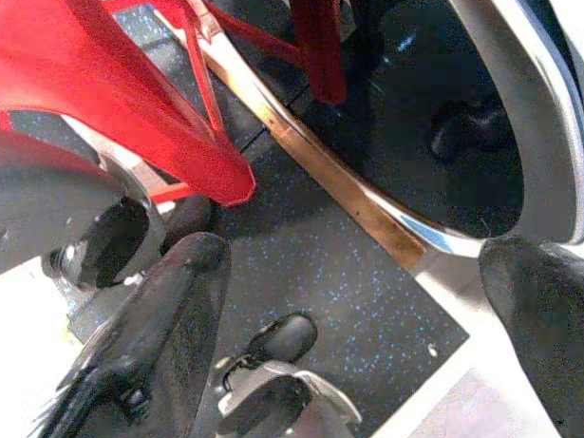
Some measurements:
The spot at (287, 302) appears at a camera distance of 64.8 centimeters.
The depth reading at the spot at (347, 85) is 62.7 centimeters.
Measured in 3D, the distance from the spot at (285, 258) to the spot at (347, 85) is 30.5 centimeters.
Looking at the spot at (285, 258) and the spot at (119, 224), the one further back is the spot at (285, 258).
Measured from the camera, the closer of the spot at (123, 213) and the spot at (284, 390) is the spot at (284, 390).
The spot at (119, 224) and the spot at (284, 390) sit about 18.6 centimeters from each other.
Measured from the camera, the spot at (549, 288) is 7.4 centimeters away.
